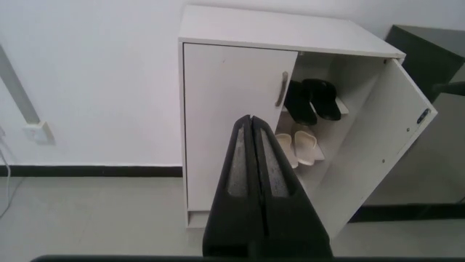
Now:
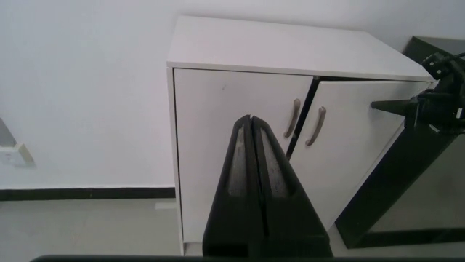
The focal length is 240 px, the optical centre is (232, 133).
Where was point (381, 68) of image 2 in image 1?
[356, 46]
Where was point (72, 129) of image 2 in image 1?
[90, 109]
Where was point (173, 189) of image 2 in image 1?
[180, 170]
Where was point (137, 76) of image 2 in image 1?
[149, 60]
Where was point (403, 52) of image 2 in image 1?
[384, 38]
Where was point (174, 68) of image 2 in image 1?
[184, 43]
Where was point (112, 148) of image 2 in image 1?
[125, 128]
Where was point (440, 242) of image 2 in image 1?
[425, 219]
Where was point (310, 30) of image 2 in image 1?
[300, 18]
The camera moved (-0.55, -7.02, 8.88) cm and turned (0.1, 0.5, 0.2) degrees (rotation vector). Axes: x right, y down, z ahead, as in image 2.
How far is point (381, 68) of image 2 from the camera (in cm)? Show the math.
In image 1: (356, 46)
Lens distortion: small
With the camera's turn undone = (356, 46) rotated by (-0.1, -0.5, -0.2) degrees = (353, 46)
Shift in x = 353 − 381 = -28 px
Pixels from centre = 353 − 232 = 121 px
Depth = (focal length × move right − pixels from centre × move ahead) ÷ shift = (240 × (-0.55) − 121 × 8.88) ÷ (-28) = (-132 − 1074.48) ÷ (-28) = -1206.48 ÷ (-28) = 43.1 cm
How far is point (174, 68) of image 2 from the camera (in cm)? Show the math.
In image 1: (184, 43)
Lens distortion: small
With the camera's turn undone = (184, 43) rotated by (-0.1, -0.5, -0.2) degrees = (182, 43)
Shift in y = 43 − 68 = -25 px
Pixels from centre = 43 − 133 = -90 px
Depth = (focal length × move down − pixels from centre × move ahead) ÷ shift = (240 × (-7.02) − (-90) × 8.88) ÷ (-25) = (-1684.8 − (-799.2)) ÷ (-25) = -885.6 ÷ (-25) = 35.4 cm
